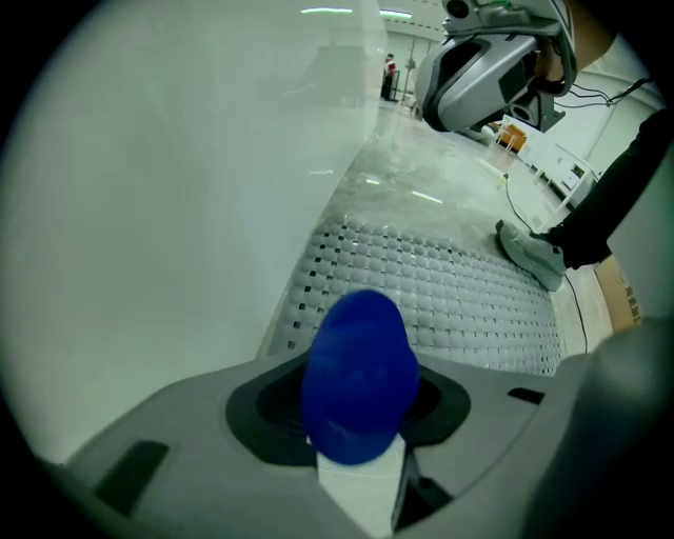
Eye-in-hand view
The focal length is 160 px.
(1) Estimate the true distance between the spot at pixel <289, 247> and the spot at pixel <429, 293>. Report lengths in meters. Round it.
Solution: 0.24
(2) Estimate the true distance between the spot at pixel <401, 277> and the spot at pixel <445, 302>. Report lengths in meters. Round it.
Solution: 0.09
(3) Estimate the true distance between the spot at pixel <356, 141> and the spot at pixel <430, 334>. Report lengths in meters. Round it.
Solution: 0.61
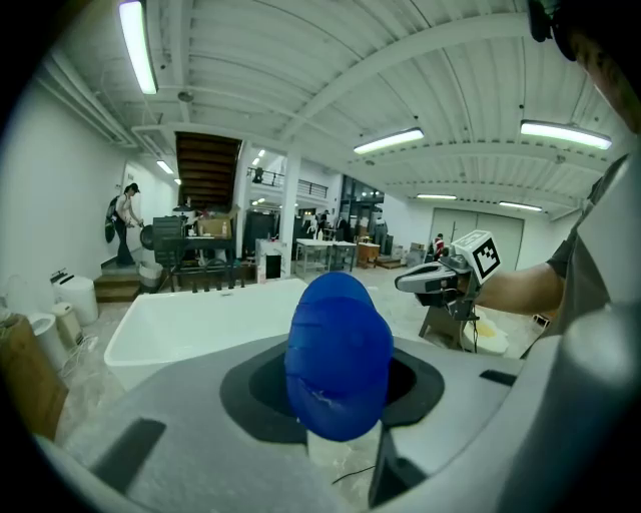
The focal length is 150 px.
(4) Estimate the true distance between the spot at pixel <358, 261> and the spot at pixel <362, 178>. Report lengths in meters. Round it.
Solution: 2.50
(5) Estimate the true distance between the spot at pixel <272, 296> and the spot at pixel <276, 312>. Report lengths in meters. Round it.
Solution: 0.22
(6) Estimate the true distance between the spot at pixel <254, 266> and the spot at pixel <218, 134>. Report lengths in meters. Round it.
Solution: 2.54
